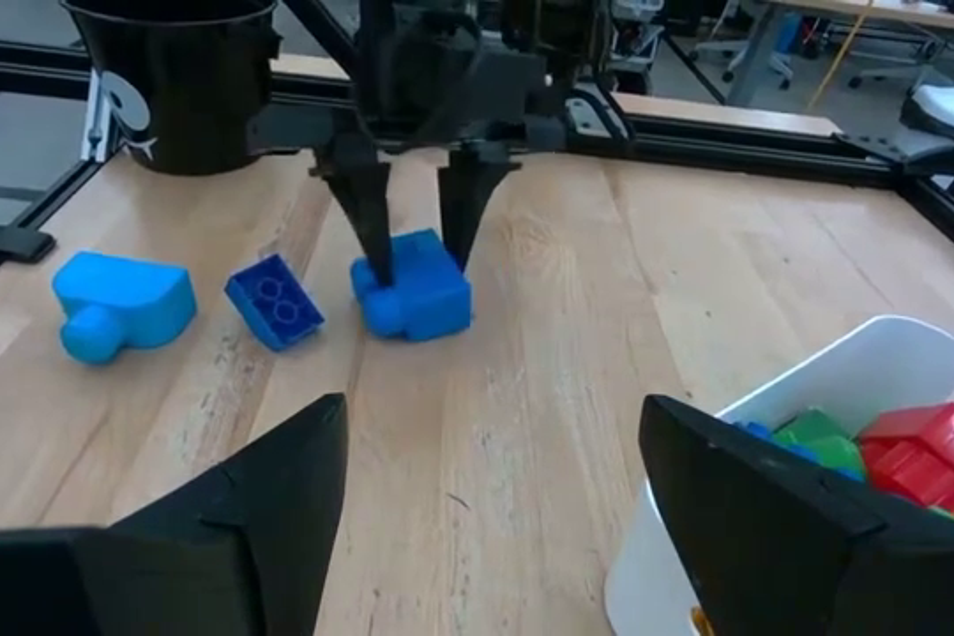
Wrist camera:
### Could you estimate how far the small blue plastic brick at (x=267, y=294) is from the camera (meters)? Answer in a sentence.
The small blue plastic brick at (x=267, y=294) lies at roughly 0.318 m from the camera.

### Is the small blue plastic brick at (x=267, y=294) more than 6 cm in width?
Nope

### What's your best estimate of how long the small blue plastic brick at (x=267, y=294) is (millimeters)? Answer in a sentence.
In real life, the small blue plastic brick at (x=267, y=294) is about 49 mm long.

